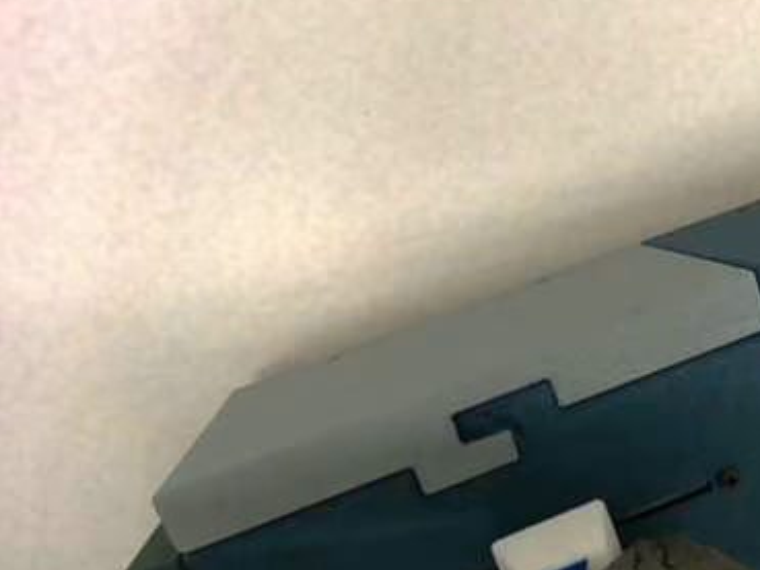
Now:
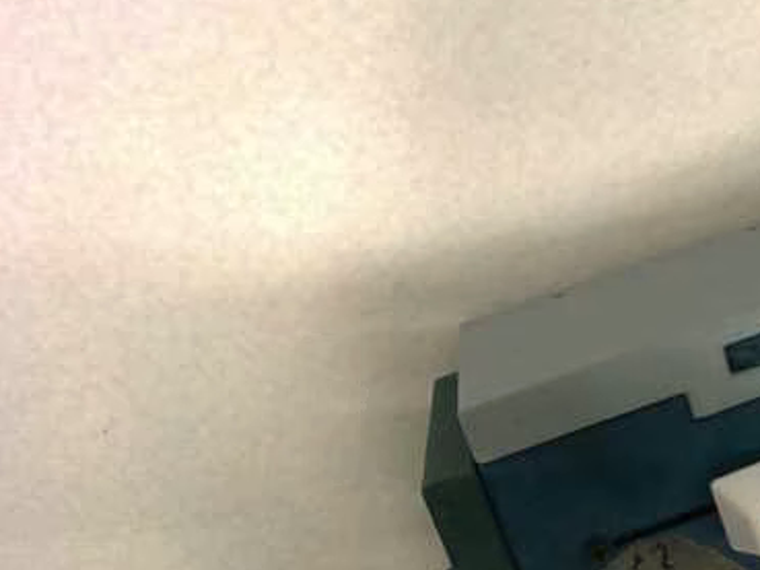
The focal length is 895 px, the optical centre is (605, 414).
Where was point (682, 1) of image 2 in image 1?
[466, 47]
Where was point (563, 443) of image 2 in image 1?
[277, 526]
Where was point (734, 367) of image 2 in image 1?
[465, 436]
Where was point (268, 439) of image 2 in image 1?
[33, 519]
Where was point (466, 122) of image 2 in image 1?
[237, 175]
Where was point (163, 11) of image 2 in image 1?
out of view
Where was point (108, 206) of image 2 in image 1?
out of view
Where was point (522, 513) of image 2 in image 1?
out of view
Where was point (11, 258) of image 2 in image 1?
out of view
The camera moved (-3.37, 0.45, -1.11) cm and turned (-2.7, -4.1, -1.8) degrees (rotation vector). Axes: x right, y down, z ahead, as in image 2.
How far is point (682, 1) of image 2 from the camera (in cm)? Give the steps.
Same point in image 1: (466, 47)
Lens distortion: small
Without the rotation = (466, 47) rotated by (2.7, 4.1, 1.8) degrees = (541, -3)
Shift in x = 541 - 682 = -141 px
Pixels from centre = 541 - 605 = -64 px
Depth = (focal length × move right - pixels from centre × move ahead) / shift = (895 × (-3.37) - (-64) × (-1.11)) / (-141) = (-3016.15 - 71.04) / (-141) = -3087.19 / (-141) = 21.9 cm
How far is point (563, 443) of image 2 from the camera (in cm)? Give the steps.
Same point in image 1: (277, 526)
Lens distortion: small
Without the rotation = (277, 526) rotated by (2.7, 4.1, 1.8) degrees = (347, 472)
Shift in x = 347 - 563 = -216 px
Pixels from centre = 347 - 605 = -258 px
Depth = (focal length × move right - pixels from centre × move ahead) / shift = (895 × (-3.37) - (-258) × (-1.11)) / (-216) = (-3016.15 - 286.38) / (-216) = -3302.53 / (-216) = 15.3 cm
